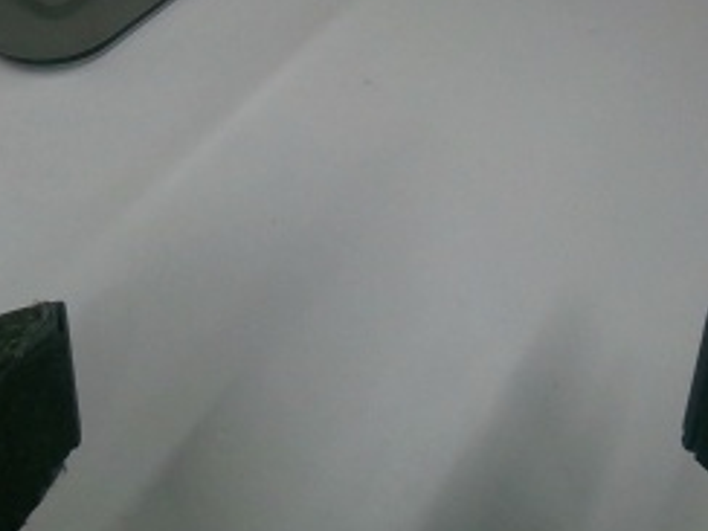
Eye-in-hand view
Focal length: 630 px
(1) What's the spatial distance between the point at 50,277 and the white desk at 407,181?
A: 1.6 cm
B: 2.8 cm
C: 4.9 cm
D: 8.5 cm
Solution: D
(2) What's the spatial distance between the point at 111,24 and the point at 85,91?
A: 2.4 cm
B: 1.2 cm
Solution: A
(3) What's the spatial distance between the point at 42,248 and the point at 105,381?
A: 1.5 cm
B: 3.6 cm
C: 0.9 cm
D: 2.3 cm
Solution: B
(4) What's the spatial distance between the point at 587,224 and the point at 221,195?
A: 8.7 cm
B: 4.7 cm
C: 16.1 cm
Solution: A
